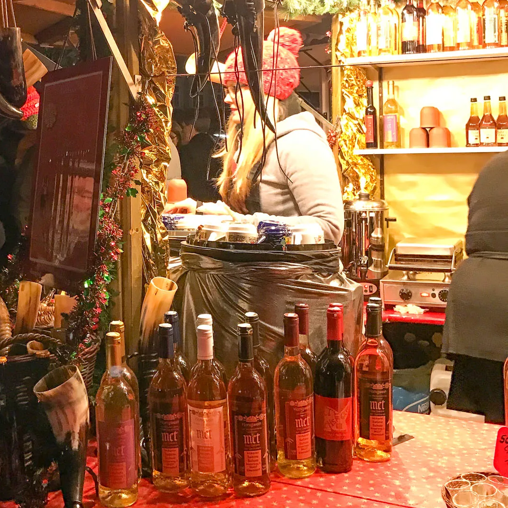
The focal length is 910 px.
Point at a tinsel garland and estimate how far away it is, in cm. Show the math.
Pixel: (110, 227)
Opposite edges: (81, 343), (142, 101)
Size in the image = √((142 - 81)² + (343 - 101)²) = 250 px
Actual size ≈ 51.9 cm
Depth = focal length · actual size / size in the image = 910 · 51.9 / 250 = 188.9 cm
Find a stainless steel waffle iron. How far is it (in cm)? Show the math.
Pixel: (420, 274)
Opposite edges: (384, 300), (462, 243)
Size in the image = √((462 - 384)² + (300 - 243)²) = 97 px
Actual size ≈ 38.3 cm
Depth = focal length · actual size / size in the image = 910 · 38.3 / 97 = 359.3 cm
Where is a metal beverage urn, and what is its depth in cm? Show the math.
Pixel: (365, 241)
Opposite edges: (364, 190), (366, 298)
Size in the image = √((366 - 364)² + (298 - 190)²) = 108 px
Actual size ≈ 43.6 cm
Depth = focal length · actual size / size in the image = 910 · 43.6 / 108 = 367.4 cm
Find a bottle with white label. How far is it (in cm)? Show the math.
Pixel: (209, 422)
Opposite edges: (204, 324), (212, 496)
Size in the image = √((212 - 204)² + (496 - 324)²) = 172 px
Actual size ≈ 31.8 cm
Depth = focal length · actual size / size in the image = 910 · 31.8 / 172 = 168.2 cm
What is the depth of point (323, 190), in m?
2.377
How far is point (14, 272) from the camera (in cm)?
208.3
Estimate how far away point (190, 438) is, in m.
1.706
